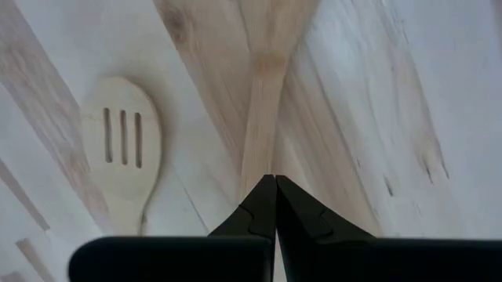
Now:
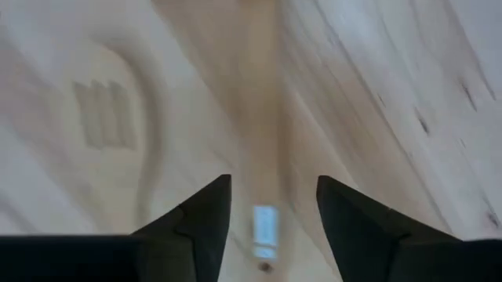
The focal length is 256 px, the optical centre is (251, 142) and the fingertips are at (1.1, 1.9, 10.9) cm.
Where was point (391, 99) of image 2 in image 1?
[367, 165]
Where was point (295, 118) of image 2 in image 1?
[284, 162]
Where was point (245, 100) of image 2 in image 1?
[245, 142]
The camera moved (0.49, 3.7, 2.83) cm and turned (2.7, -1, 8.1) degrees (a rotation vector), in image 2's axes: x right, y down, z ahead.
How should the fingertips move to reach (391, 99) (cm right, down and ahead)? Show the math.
Match in image 1: (367, 165)
Lens distortion: small
Corrected for the turn = (367, 165) rotated by (-2.7, 1, -8.1) degrees = (376, 160)
Disparity in y = 160 - 99 = 61 px
Pixels from centre = 160 - 142 = 18 px
Depth = (focal length * move down - pixels from centre * move ahead) / disparity = (256 * 3.7 - 18 * 2.83) / 61 = (947.2 - 50.94) / 61 = 896.26 / 61 = 14.7 cm
Right of the camera = (x - centre x) * depth / focal length = (391 - 251) * 14.7 / 256 = 8.0 cm
Down from the camera = (y - centre y) * depth / focal length = (99 - 142) * 14.7 / 256 = -2.5 cm
From the fingertips = (right, down, depth) - fingertips = (8.0, -2.5, 14.7) - (1.1, 1.9, 10.9) = (6.9, -4.4, 3.8) cm
Would closing now pinch that exact spot? no
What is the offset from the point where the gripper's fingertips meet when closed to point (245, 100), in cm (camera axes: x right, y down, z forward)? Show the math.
Match in image 1: (245, 142)
Lens distortion: small
Corrected for the turn = (245, 142) rotated by (-2.7, 1, -8.1) degrees = (250, 155)
Disparity in y = 155 - 100 = 55 px
Pixels from centre = 155 - 142 = 13 px
Depth = (focal length * move down - pixels from centre * move ahead) / disparity = (256 * 3.7 - 13 * 2.83) / 55 = (947.2 - 36.79) / 55 = 910.41 / 55 = 16.6 cm
Right of the camera = (x - centre x) * depth / focal length = (245 - 251) * 16.6 / 256 = -0.4 cm
Down from the camera = (y - centre y) * depth / focal length = (100 - 142) * 16.6 / 256 = -2.7 cm
From the fingertips = (right, down, depth) - fingertips = (-0.4, -2.7, 16.6) - (1.1, 1.9, 10.9) = (-1.5, -4.6, 5.7) cm
Would closing now pinch that exact spot? no
